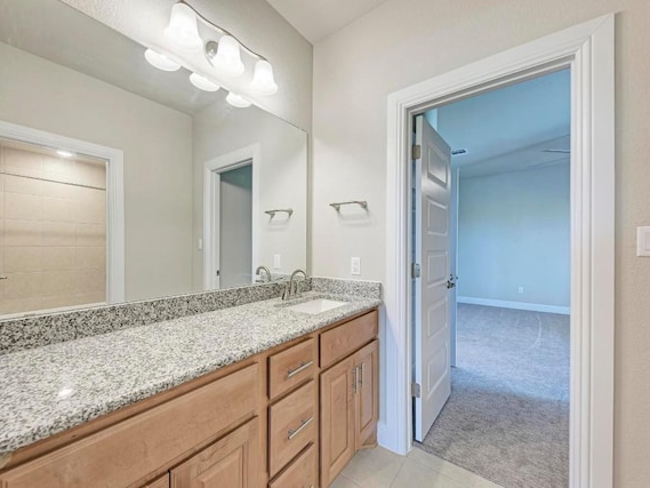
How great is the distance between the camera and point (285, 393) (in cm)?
111

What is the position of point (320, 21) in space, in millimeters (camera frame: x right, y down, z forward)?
(-34, -1446, 1895)

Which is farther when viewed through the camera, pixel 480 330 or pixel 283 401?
pixel 480 330

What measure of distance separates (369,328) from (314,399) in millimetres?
524

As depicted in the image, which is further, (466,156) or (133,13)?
(466,156)

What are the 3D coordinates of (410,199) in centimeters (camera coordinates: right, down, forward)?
(50, -26, 174)

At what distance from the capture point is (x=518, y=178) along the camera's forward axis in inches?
219

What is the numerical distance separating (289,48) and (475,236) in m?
5.41

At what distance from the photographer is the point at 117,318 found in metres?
1.10

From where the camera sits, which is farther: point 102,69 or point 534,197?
point 534,197

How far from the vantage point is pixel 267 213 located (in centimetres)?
190

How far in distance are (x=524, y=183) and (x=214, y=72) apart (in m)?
5.85

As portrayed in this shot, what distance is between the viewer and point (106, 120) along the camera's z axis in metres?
1.15

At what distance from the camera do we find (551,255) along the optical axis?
5.29 m

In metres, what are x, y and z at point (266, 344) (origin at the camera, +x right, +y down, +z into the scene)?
(-0.21, 0.35, 1.01)

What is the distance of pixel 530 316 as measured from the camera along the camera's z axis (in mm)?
4943

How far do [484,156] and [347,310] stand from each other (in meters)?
4.27

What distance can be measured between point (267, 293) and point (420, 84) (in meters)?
1.48

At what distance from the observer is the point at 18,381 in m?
0.69

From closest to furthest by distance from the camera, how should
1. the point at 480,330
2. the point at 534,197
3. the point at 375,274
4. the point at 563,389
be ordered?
1. the point at 375,274
2. the point at 563,389
3. the point at 480,330
4. the point at 534,197

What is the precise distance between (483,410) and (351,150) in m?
2.05

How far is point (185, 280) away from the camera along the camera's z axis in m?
1.40

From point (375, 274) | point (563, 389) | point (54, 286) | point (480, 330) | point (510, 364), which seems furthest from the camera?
point (480, 330)
